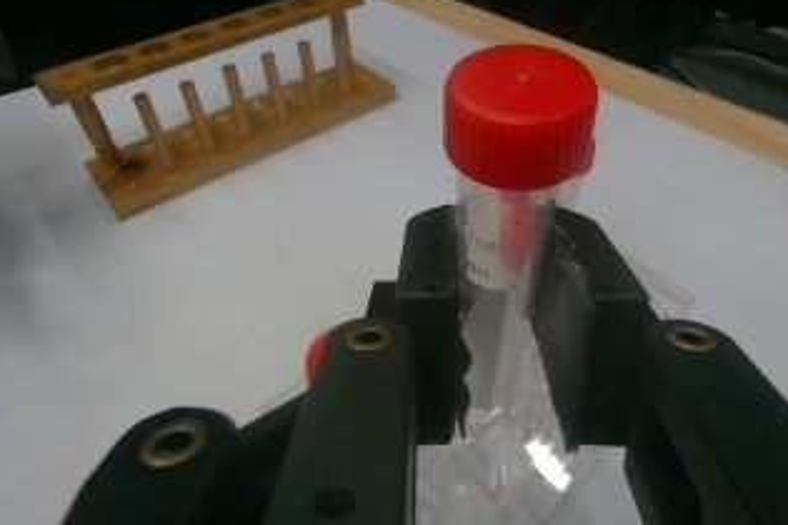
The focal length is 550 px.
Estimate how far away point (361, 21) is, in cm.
61.5
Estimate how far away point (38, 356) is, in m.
0.290
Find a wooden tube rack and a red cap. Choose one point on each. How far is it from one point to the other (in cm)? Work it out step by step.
Wooden tube rack: at (146, 171), depth ≈ 38.8 cm
Red cap: at (521, 86), depth ≈ 5.9 cm
Offset in the image plane ≈ 22.3 cm
Depth offset = 38.8 − 5.9 = 32.9 cm
Total distance = √(offset in the image plane² + depth offset²) = √(22.3² + 32.9²) = 39.7 cm
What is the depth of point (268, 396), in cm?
27.1
